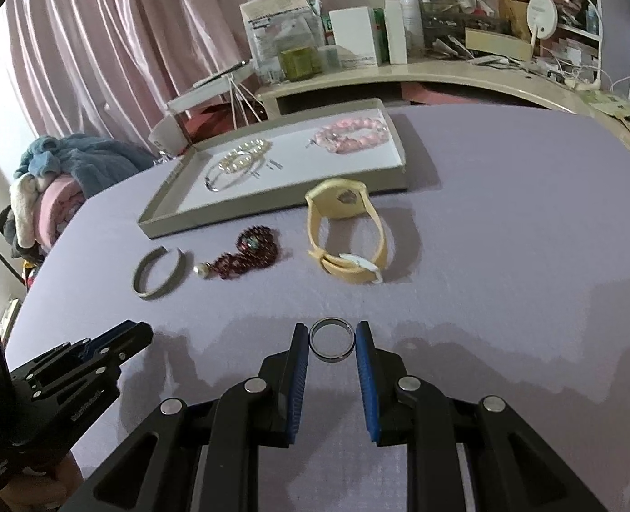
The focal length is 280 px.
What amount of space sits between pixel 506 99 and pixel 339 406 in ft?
2.324

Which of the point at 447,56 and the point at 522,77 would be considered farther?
the point at 447,56

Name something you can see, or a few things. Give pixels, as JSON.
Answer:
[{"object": "silver ring", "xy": [332, 339]}]

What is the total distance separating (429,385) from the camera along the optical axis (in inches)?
2.86

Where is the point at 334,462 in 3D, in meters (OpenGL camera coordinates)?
(0.009, -0.107, -0.117)

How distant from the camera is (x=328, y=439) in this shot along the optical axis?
0.126 metres

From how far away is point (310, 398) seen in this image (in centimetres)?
14.4

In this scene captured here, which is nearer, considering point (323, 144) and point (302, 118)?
point (323, 144)

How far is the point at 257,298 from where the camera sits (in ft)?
0.661

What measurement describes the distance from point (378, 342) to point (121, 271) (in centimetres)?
30.1

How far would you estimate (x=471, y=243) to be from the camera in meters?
0.182

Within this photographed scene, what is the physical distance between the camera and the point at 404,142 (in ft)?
0.965

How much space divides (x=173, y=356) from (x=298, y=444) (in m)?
0.118

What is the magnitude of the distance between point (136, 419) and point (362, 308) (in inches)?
7.55

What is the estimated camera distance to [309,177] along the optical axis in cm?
28.8

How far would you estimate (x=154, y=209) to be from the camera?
31.3cm

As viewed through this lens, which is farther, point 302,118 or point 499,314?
point 302,118

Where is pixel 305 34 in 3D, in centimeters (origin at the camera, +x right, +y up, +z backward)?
(-3.6, 61.2, -59.6)
